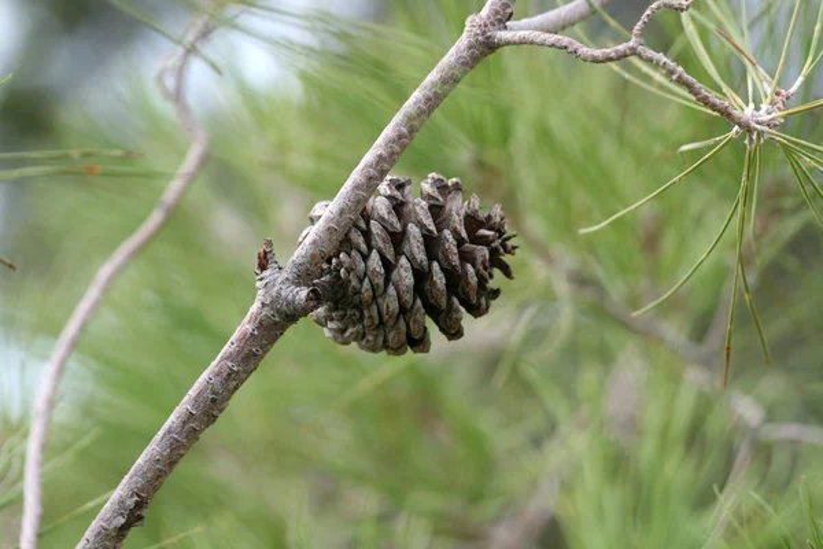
Let's figure out how wide the brown pine cone at (414, 266) is. Measure in millimeters. A rough figure will do. Tell me briefly.
Answer:
About 54mm.
Before I go further, how long is the pine needle at (737, 262)? Measure in millimeters. A rough figure will do. Tell me briefly.
Answer:
I'd say 77mm.
Say the depth of the brown pine cone at (414, 266). Measure in millimeters. A rough figure will do. Tell me briefly.
Answer:
Depth: 429mm.
